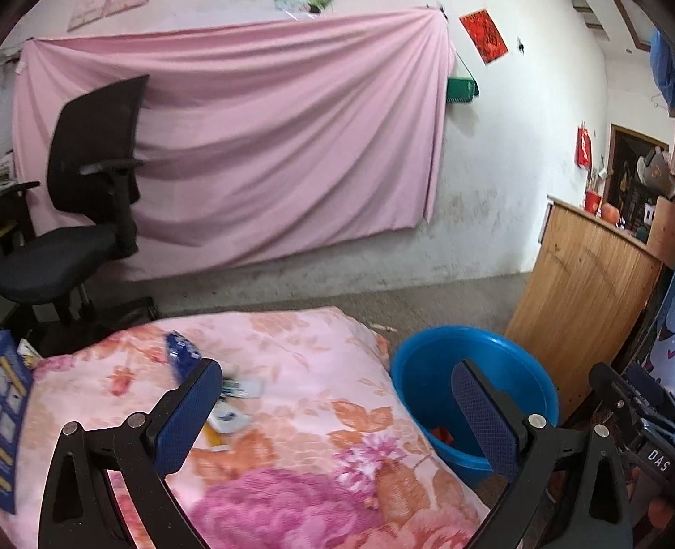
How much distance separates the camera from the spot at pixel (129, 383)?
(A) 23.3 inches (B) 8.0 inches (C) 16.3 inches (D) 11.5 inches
B
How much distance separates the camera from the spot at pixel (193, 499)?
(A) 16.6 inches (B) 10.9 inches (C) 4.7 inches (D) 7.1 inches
C
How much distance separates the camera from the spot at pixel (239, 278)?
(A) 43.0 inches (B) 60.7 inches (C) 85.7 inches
A
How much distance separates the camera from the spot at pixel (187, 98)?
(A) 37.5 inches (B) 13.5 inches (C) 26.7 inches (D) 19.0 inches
C
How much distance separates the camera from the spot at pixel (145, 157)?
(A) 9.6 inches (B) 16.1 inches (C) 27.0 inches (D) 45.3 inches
C
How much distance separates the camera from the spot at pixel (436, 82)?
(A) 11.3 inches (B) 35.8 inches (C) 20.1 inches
B
